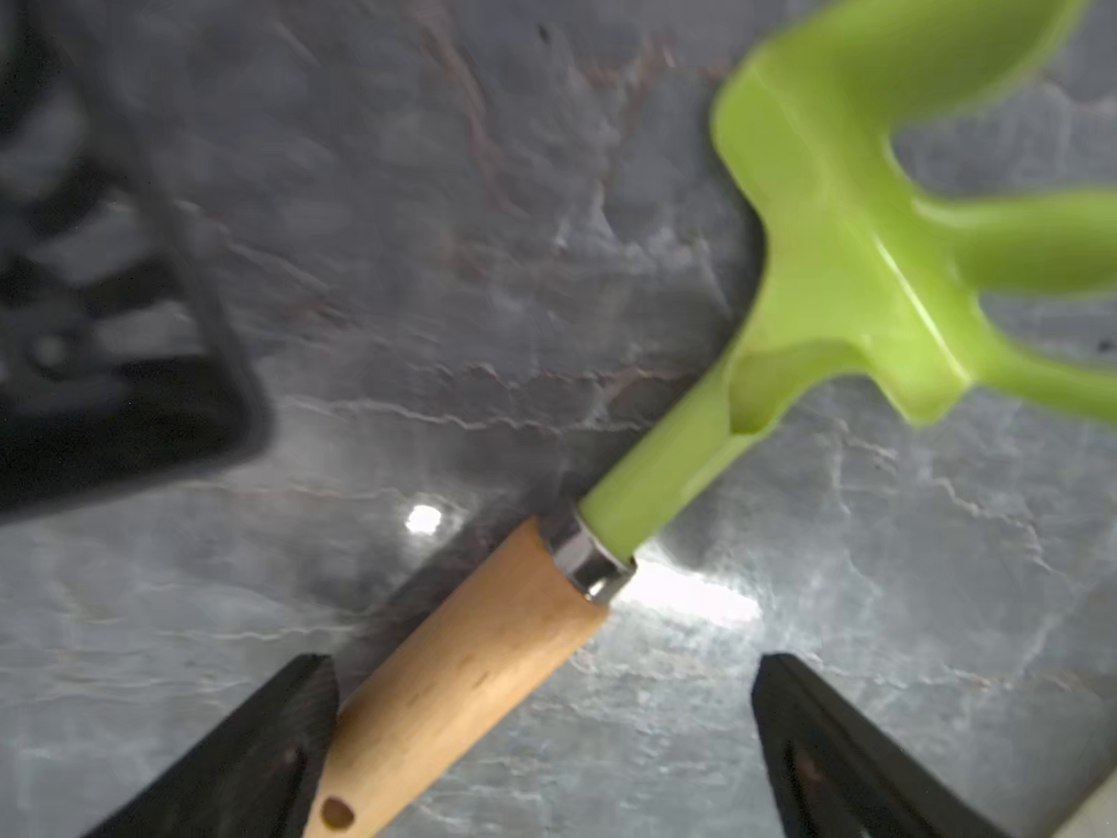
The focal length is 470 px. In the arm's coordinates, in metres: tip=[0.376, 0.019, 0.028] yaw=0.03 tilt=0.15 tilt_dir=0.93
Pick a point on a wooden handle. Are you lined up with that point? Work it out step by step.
Wooden handle: at (463, 681)
Spot straight below the gripper: (536, 679)
Offset right in the picture ≈ -0.014 m
Offset up in the picture ≈ 0.009 m
Picture right, in the arm's axes = (cos(yaw), sin(yaw)) = (cos(0.03), sin(0.03)) = (1.000, 0.030)
Picture up, in the arm's axes = (-sin(yaw), cos(yaw)) = (-0.030, 1.000)
Move = offset right · picture right + offset up · picture up = -0.014 · (1.000, 0.030) + 0.009 · (-0.030, 1.000) = (-0.014, 0.009) m
Target = tip + move = (0.376, 0.019) + (-0.014, 0.009) = (0.362, 0.028) m
Distance to move = √((-0.014)² + 0.009²) = 0.017 m
Lined up (within 0.02 m)? 0.017 < 0.02, so yes
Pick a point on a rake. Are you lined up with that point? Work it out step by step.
Rake: at (657, 479)
Spot straight below the gripper: (536, 679)
Offset right in the picture ≈ 0.022 m
Offset up in the picture ≈ 0.041 m
Picture right, in the arm's axes = (cos(yaw), sin(yaw)) = (cos(0.03), sin(0.03)) = (1.000, 0.030)
Picture up, in the arm's axes = (-sin(yaw), cos(yaw)) = (-0.030, 1.000)
Move = offset right · picture right + offset up · picture up = 0.022 · (1.000, 0.030) + 0.041 · (-0.030, 1.000) = (0.021, 0.042) m
Target = tip + move = (0.376, 0.019) + (0.021, 0.042) = (0.397, 0.061) m
Distance to move = √(0.021² + 0.042²) = 0.047 m
Lined up (within 0.02 m)? 0.047 ≥ 0.02, so no
